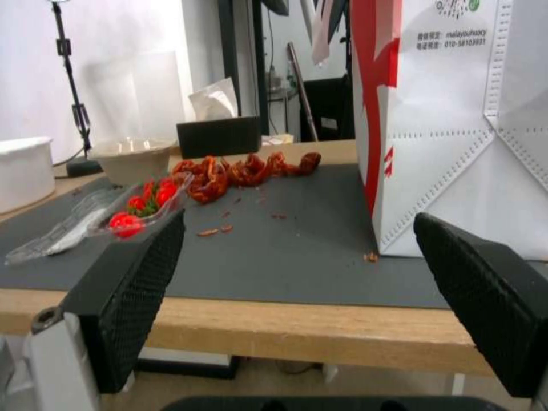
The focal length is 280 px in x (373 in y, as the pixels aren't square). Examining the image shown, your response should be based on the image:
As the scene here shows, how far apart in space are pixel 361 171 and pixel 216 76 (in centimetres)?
78.8

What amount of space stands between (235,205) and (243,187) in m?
0.073

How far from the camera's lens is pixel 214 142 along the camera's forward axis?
2.597 ft

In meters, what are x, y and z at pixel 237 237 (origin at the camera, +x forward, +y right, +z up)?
(0.371, -0.049, -0.032)

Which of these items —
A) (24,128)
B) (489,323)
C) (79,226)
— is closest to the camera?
(489,323)

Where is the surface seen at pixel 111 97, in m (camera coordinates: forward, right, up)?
(0.908, -0.539, 0.268)

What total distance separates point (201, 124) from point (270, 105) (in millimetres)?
1101

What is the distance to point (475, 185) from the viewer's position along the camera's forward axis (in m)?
0.265

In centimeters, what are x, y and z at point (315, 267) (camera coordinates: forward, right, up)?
(30.0, 4.5, -5.0)

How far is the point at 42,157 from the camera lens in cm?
58.2

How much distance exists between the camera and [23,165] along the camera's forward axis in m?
0.541

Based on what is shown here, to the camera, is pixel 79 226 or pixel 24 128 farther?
pixel 24 128

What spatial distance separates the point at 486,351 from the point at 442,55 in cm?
22.6

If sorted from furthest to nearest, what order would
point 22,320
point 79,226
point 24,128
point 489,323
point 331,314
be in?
point 24,128 > point 79,226 > point 22,320 > point 331,314 > point 489,323

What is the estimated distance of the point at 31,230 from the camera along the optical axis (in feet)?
1.510

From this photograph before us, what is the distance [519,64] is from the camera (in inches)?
9.27

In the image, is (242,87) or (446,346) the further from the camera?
(242,87)

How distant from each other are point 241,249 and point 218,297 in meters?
0.077

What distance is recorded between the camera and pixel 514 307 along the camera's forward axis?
0.238ft

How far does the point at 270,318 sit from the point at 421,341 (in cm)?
12.0

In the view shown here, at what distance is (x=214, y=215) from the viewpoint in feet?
1.437

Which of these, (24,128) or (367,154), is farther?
(24,128)

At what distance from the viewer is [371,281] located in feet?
0.887
